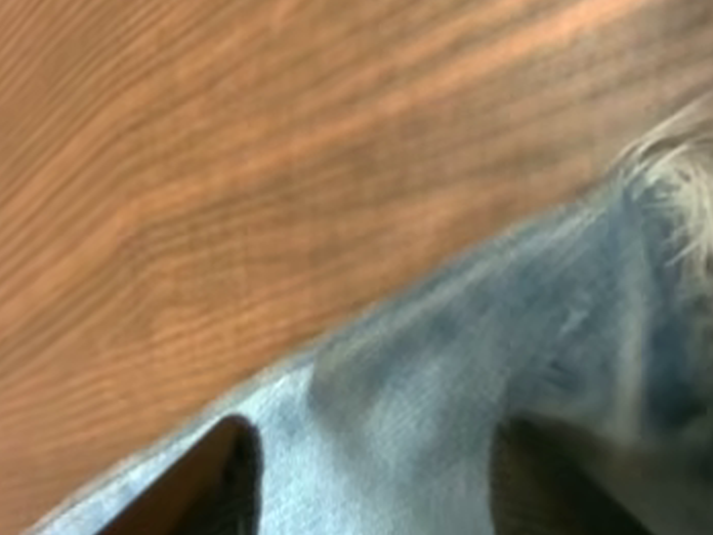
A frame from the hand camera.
- how much distance between gripper fingers and the denim at (558,331)
Give it in cm. No need to be exact.
- Something like 3 cm.
